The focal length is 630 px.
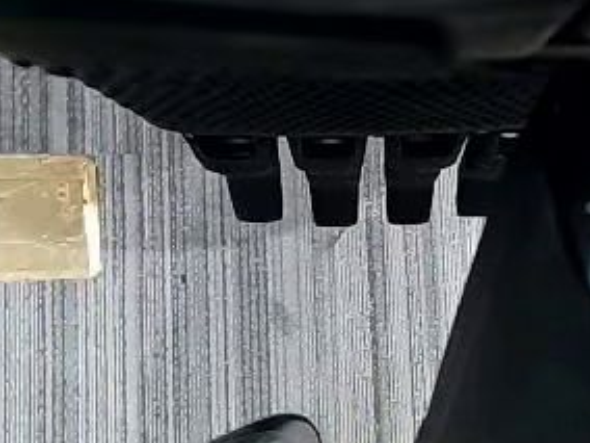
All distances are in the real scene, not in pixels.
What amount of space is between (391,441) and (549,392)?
590 millimetres

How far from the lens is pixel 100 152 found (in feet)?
2.13

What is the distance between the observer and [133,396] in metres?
0.60

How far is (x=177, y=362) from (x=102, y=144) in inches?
8.70

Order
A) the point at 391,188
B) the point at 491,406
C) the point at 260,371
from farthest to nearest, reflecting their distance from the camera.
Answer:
the point at 260,371 → the point at 391,188 → the point at 491,406

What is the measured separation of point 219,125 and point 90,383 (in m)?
0.56

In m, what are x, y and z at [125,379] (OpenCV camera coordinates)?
(-0.157, 0.149, 0.603)

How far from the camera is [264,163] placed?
13.9 centimetres

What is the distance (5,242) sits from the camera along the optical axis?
2.049 ft

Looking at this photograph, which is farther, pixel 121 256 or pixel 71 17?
pixel 121 256

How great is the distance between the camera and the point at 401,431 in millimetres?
600

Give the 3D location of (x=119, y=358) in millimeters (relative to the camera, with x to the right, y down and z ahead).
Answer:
(-163, 130, 608)

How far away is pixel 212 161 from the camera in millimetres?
131

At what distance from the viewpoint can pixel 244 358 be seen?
2.004 feet

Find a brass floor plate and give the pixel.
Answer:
(32, 215)

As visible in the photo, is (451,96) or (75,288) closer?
(451,96)

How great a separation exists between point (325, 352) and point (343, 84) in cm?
56.1

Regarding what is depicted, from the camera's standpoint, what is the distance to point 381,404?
0.61 meters
